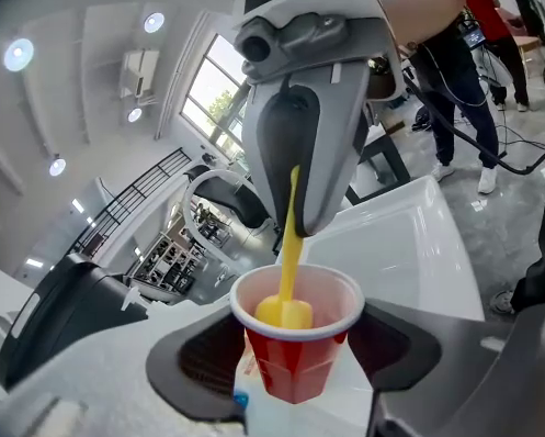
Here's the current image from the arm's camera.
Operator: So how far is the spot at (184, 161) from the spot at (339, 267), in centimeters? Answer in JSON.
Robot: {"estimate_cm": 674.4}
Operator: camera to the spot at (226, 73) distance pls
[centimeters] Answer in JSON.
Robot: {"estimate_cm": 368.0}
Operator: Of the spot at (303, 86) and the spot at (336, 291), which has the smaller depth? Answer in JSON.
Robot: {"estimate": "spot at (303, 86)"}
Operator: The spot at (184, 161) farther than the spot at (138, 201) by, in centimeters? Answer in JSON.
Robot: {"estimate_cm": 119.8}
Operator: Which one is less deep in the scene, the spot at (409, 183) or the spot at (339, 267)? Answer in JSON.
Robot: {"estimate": "spot at (409, 183)"}
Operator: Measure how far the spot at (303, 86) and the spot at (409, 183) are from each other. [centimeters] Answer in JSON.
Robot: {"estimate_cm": 34.4}
